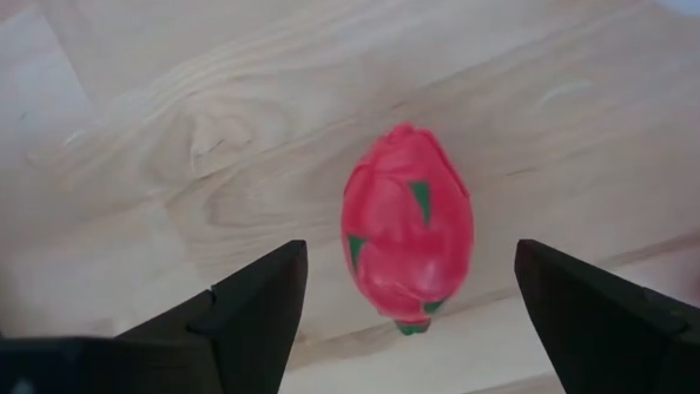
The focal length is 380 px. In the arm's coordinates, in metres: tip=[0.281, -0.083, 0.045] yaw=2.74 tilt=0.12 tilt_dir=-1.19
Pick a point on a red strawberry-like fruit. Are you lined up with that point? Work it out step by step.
Red strawberry-like fruit: pixel (405, 240)
Where the gripper would land: (415, 246)
Offset right in the picture ≈ -0.003 m
Offset up in the picture ≈ 0.002 m
Picture right, in the arm's axes = (cos(yaw), sin(yaw)) = (cos(2.74), sin(2.74)) = (-0.920, 0.391)
Picture up, in the arm's axes = (-sin(yaw), cos(yaw)) = (-0.391, -0.920)
Move = offset right * picture right + offset up * picture up = -0.003 * (-0.920, 0.391) + 0.002 * (-0.391, -0.920) = (0.002, -0.003) m
Target = tip + move = (0.281, -0.083) + (0.002, -0.003) = (0.283, -0.086) m
Distance to move = sqrt(0.002^2 + (-0.003)^2) = 0.004 m
Lined up (within 0.02 m)? 0.004 < 0.02, so yes
